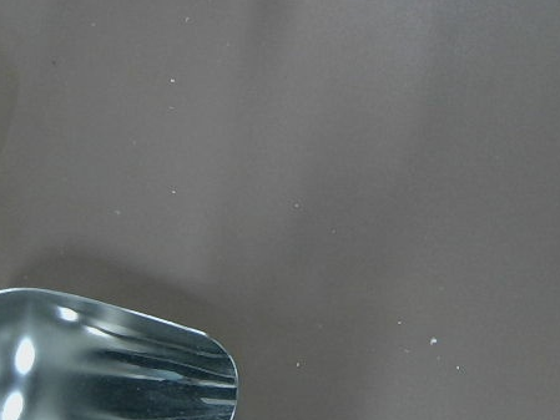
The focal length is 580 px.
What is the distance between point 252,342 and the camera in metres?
0.31

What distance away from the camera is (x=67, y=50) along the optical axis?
350 millimetres

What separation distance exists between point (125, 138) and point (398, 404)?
0.685ft

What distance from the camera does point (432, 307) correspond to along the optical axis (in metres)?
0.29

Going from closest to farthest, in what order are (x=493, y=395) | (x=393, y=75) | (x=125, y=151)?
(x=493, y=395)
(x=393, y=75)
(x=125, y=151)

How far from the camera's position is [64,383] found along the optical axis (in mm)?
317

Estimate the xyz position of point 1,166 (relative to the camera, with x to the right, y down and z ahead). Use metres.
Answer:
(-0.162, -0.026, 0.351)

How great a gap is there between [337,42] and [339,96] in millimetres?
31

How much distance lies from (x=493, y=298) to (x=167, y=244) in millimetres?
176

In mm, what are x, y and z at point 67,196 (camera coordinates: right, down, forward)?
(-120, -8, 341)

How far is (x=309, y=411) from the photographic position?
30.1 centimetres

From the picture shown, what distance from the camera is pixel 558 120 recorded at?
0.950ft

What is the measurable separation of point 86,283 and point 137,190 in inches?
2.33

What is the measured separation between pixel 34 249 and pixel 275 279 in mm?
141

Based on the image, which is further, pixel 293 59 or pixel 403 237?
pixel 293 59

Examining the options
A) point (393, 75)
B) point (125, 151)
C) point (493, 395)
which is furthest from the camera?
point (125, 151)

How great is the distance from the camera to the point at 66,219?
0.34 metres

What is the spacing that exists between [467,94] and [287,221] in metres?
0.12

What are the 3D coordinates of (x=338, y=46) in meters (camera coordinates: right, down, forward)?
(0.033, -0.091, 0.317)

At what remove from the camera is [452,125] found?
0.30 m

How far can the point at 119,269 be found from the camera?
0.33m

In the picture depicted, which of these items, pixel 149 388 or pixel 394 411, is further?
pixel 149 388
